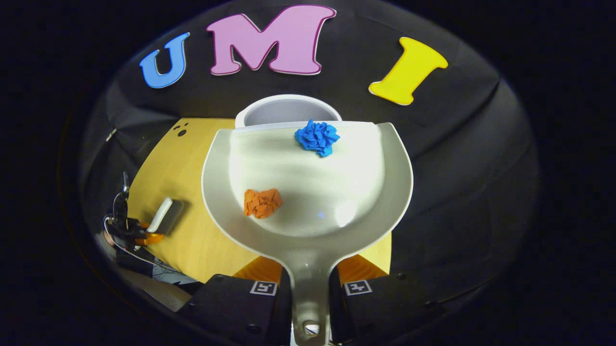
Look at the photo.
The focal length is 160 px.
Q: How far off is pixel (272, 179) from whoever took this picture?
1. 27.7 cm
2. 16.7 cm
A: 2
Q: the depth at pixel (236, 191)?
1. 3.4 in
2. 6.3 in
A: 2
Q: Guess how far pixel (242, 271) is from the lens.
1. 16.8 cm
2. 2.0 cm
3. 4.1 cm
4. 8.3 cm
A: 4
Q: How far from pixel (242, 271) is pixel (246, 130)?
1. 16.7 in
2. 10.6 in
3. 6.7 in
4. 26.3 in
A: 3
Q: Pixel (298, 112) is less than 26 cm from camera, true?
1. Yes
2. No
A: 2
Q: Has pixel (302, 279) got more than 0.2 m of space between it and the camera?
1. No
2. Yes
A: 1
